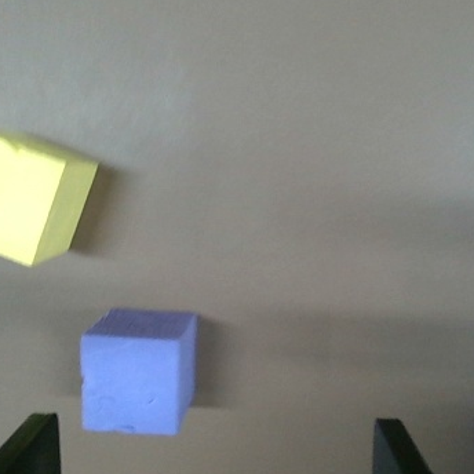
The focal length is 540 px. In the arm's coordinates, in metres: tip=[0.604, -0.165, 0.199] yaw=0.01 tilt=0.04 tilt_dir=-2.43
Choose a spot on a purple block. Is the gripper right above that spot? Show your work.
Purple block: at (138, 369)
Spot straight below the gripper: (244, 302)
Gap right in the picture ≈ -0.061 m
Gap up in the picture ≈ -0.029 m
Picture right, in the arm's axes = (cos(yaw), sin(yaw)) = (cos(0.01), sin(0.01)) = (1.000, 0.010)
Picture up, in the arm's axes = (-sin(yaw), cos(yaw)) = (-0.010, 1.000)
Move = gap right · picture right + gap up · picture up = -0.061 · (1.000, 0.010) + (-0.029) · (-0.010, 1.000) = (-0.061, -0.030) m
New position = tip + move = (0.604, -0.165) + (-0.061, -0.030) = (0.543, -0.195) m
Distance to move = √((-0.061)² + (-0.030)²) = 0.068 m
Lined up (within 0.02 m)? 0.068 ≥ 0.02, so no
